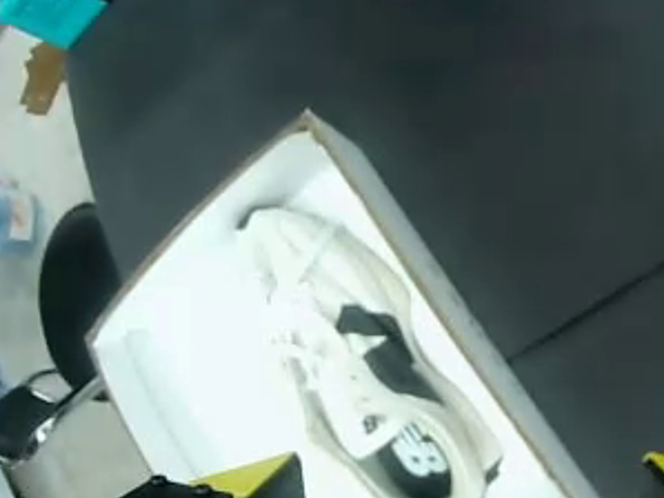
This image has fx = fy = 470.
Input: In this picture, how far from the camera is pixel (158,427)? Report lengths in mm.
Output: around 406 mm
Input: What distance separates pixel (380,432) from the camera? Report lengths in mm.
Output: around 293 mm
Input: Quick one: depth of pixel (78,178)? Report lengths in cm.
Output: around 85.8 cm
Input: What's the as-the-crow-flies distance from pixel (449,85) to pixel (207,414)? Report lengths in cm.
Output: around 38.2 cm
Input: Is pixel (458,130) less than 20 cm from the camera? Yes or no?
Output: no
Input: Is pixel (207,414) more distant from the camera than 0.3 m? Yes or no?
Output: yes
